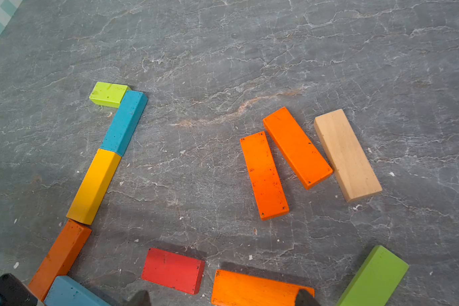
**I need the width of the orange block near (312, 169). Answer in millimetres. Leave out the unit.**
32

**Which one is farther, camera-wise: the red block near (173, 271) or the light blue block near (125, 122)?**
light blue block

**How wide does the hand have to open to take the light blue block near (125, 122)? Answer in millimetres. Leave out the unit.**
34

**Report the depth value at the green block near (374, 283). Answer in millimetres. Leave out the unit.**
187

